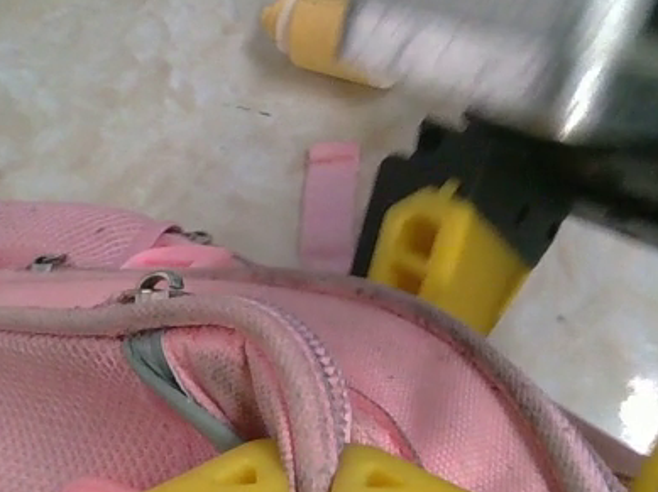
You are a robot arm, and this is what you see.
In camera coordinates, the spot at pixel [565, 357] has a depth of 285 mm.
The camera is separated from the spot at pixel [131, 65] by 409 mm.
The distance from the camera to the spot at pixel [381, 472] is 83 mm.
